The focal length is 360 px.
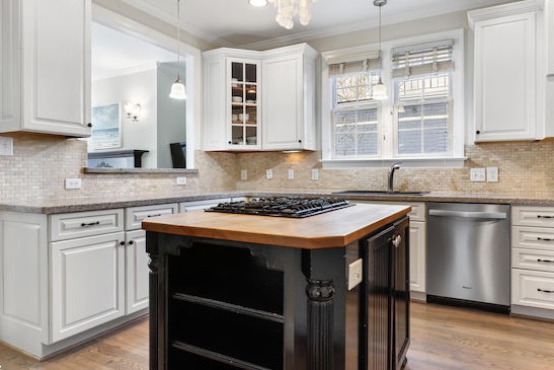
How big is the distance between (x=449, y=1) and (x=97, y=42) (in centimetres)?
412

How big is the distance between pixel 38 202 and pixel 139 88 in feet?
12.7

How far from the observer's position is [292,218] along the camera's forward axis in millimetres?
1514

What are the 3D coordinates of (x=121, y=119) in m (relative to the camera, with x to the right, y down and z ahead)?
(-2.57, -1.09, 6.12)

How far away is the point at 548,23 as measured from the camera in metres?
2.64

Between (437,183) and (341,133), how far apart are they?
1154mm

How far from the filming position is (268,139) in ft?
13.4

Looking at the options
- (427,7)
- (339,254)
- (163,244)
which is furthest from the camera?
(427,7)

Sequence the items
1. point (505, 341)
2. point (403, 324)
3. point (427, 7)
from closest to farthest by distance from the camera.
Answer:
point (403, 324) < point (505, 341) < point (427, 7)

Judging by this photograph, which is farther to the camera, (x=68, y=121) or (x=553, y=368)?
(x=68, y=121)

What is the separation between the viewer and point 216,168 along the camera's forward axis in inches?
172

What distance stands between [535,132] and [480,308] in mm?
1486

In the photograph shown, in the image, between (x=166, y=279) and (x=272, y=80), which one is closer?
(x=166, y=279)

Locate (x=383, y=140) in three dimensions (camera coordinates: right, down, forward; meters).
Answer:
(1.13, -0.47, 3.79)

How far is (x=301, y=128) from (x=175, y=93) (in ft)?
4.37

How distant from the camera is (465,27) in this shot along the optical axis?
10.9 ft

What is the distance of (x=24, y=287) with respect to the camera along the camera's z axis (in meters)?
2.37

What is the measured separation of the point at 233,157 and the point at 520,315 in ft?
11.0

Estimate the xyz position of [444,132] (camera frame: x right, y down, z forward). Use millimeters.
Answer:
(1654, -522, 3518)

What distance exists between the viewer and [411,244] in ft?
10.1

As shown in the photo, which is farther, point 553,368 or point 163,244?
point 553,368

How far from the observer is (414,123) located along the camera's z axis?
366cm

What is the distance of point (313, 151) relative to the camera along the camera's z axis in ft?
13.7
